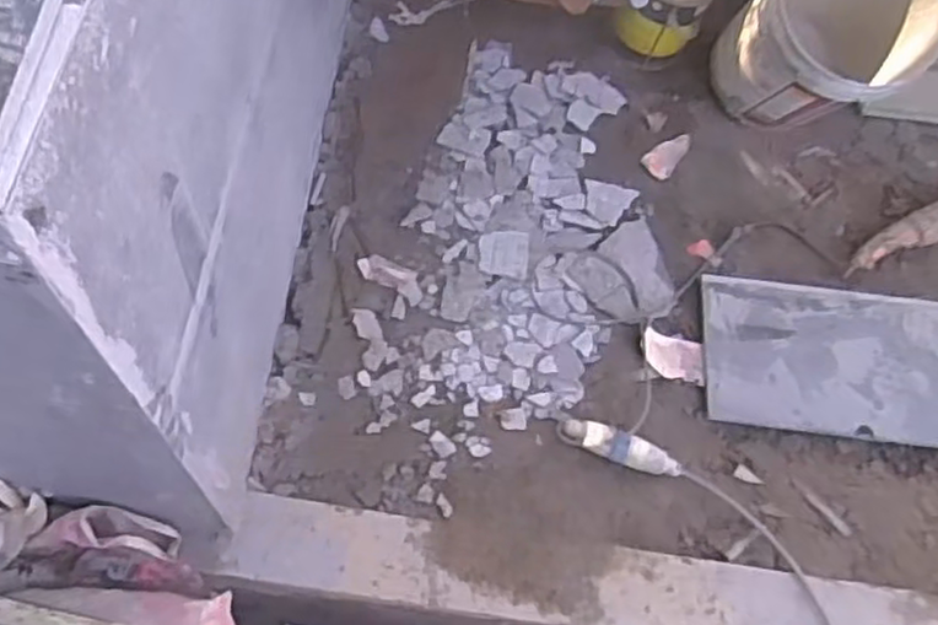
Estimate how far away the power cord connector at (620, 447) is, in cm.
143.7
